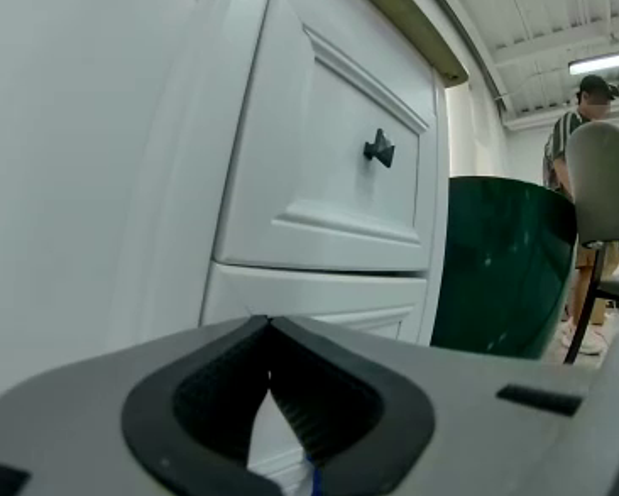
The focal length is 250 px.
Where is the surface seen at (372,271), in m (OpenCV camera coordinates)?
(0.063, 0.024, 0.259)

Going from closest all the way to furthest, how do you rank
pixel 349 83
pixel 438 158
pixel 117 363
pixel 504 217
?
pixel 117 363, pixel 349 83, pixel 438 158, pixel 504 217

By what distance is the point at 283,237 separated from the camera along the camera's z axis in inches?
6.80

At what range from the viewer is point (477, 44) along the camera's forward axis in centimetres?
213.9

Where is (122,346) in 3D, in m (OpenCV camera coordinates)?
(-0.097, 0.057, 0.115)

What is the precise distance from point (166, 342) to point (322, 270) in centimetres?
14.0

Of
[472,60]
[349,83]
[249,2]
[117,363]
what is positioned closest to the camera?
[117,363]

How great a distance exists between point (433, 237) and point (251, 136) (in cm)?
29.2

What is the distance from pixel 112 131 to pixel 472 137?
3.384m

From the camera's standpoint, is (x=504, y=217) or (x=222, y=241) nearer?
(x=222, y=241)

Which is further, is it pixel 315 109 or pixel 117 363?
pixel 315 109

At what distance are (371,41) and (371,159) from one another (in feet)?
0.449

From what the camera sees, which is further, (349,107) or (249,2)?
(349,107)

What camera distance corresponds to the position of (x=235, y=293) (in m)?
0.153

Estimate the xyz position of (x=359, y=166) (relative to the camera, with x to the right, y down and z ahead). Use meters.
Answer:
(0.048, -0.075, 0.232)

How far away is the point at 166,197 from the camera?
0.391 ft

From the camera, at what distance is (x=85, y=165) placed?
0.093 m

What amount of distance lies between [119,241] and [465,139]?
10.335 ft

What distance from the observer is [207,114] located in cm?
12.5

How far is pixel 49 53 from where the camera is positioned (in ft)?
0.213

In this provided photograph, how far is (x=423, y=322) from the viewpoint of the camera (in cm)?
35.1

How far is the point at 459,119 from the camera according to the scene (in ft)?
7.580

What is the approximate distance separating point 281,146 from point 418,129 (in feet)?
0.746
